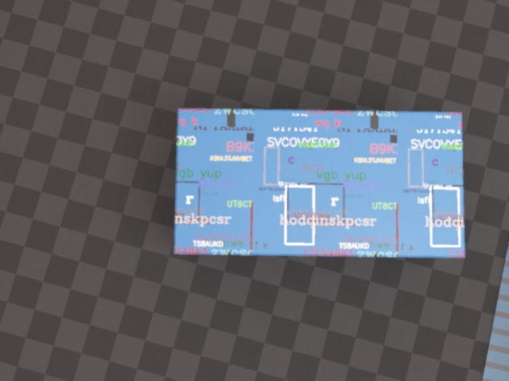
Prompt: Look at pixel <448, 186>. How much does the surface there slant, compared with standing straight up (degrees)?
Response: 90°

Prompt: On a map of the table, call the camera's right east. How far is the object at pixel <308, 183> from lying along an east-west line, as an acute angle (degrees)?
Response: 1°

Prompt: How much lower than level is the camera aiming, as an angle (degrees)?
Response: 84°

